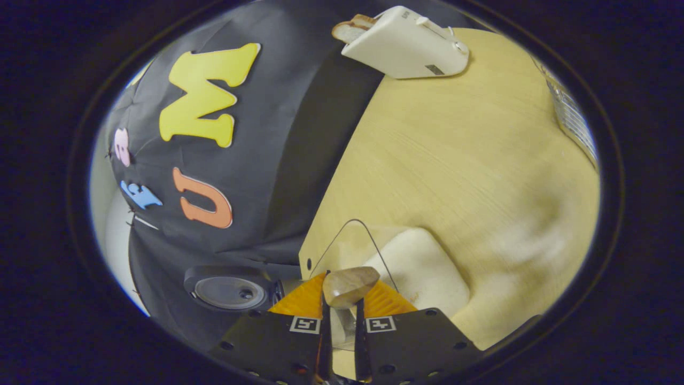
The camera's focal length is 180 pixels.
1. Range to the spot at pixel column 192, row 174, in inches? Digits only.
17.2
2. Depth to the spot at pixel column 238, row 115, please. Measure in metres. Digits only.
0.341
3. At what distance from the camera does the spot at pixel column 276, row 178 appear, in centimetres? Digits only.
54.0
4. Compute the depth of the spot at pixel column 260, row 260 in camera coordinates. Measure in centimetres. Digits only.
88.0
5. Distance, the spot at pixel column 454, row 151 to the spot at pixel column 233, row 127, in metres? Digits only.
0.507
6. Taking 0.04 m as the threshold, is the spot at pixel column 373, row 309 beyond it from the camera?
Yes
